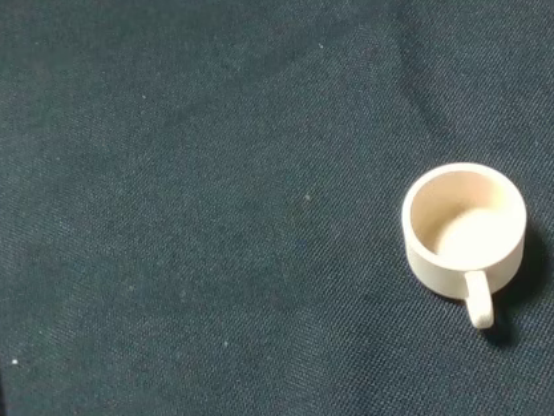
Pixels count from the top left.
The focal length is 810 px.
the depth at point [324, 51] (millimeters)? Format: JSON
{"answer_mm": 477}
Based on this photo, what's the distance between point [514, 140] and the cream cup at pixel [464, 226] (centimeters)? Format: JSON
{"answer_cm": 6}
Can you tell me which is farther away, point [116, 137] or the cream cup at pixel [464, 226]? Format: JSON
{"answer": "point [116, 137]"}
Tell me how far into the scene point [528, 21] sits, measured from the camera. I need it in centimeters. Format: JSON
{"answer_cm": 46}
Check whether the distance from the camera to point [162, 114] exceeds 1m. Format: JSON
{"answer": false}
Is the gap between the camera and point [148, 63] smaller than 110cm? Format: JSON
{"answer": true}
